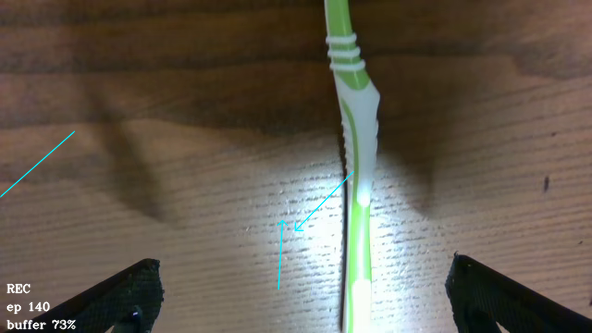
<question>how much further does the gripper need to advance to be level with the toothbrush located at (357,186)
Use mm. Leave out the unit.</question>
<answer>15</answer>
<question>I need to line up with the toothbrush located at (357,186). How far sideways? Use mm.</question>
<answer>right 20</answer>
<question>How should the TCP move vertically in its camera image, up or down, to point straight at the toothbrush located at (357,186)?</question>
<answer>up</answer>
